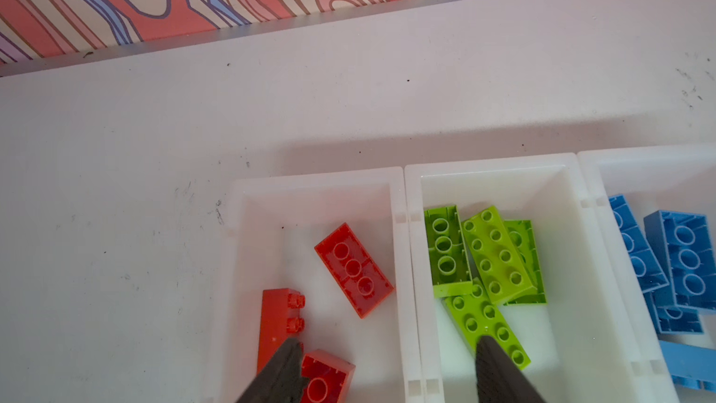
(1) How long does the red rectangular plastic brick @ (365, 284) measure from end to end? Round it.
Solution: Estimated 6 centimeters.
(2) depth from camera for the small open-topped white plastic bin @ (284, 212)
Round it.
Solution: The small open-topped white plastic bin @ (284, 212) sits about 25 centimeters away.
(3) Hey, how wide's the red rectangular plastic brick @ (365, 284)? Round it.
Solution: I'd estimate 3 centimeters.
